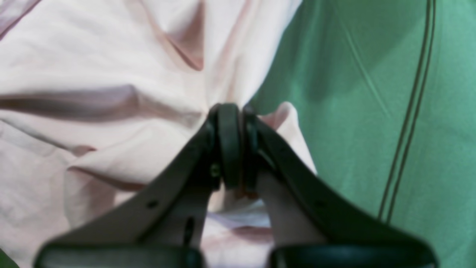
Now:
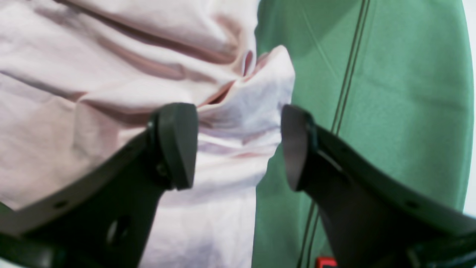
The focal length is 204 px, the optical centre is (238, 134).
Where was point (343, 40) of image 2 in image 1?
[403, 70]
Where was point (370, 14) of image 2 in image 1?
[440, 34]
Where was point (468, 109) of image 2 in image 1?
out of view
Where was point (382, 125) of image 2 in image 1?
[457, 186]
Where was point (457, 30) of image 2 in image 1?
out of view
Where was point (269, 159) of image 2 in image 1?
hidden
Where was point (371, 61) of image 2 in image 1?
[442, 98]
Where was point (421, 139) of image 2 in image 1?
out of view
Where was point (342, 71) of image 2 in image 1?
[401, 112]
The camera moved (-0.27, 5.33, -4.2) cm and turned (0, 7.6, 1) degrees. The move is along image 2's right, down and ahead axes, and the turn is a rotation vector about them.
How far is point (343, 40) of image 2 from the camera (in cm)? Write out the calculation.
Match in image 1: (403, 70)
Lens distortion: small
Corrected for the turn = (403, 70) rotated by (0, -7.6, -1) degrees = (361, 73)
Parallax in y = 73 - 40 = 33 px
Pixels from centre = 73 - 134 = -61 px
Depth = (focal length × move down - pixels from centre × move ahead) / parallax = (204 × 5.33 - (-61) × (-4.2)) / 33 = (1087.32 - 256.2) / 33 = 831.12 / 33 = 25.2 cm
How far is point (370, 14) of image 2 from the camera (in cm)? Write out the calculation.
Match in image 1: (440, 34)
Lens distortion: small
Corrected for the turn = (440, 34) rotated by (0, -7.6, -1) degrees = (391, 42)
Parallax in y = 42 - 14 = 28 px
Pixels from centre = 42 - 134 = -92 px
Depth = (focal length × move down - pixels from centre × move ahead) / parallax = (204 × 5.33 - (-92) × (-4.2)) / 28 = (1087.32 - 386.4) / 28 = 700.92 / 28 = 25.0 cm
